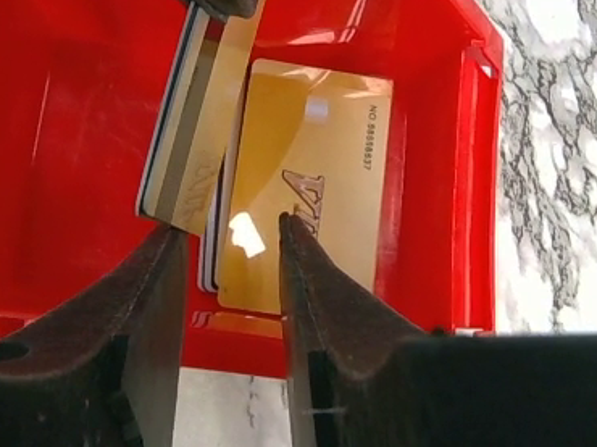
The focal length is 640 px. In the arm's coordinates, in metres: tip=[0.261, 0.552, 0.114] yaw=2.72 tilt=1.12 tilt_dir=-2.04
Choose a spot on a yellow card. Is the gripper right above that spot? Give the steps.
Yellow card: at (315, 123)
Going straight down, the gripper lands at: (225, 256)
Gap right in the image ≈ 0.033 m
Gap up in the image ≈ 0.049 m
Image right, in the arm's axes = (cos(yaw), sin(yaw)) = (cos(2.72), sin(2.72)) = (-0.912, 0.409)
Image up, in the arm's axes = (-sin(yaw), cos(yaw)) = (-0.409, -0.912)
Move = gap right * image right + gap up * image up = 0.033 * (-0.912, 0.409) + 0.049 * (-0.409, -0.912) = (-0.050, -0.031) m
Target = tip + move = (0.261, 0.552) + (-0.050, -0.031) = (0.211, 0.521) m
Distance to move = sqrt((-0.050)^2 + (-0.031)^2) = 0.059 m
Lined up (within 0.02 m)? 0.059 >= 0.02, so no
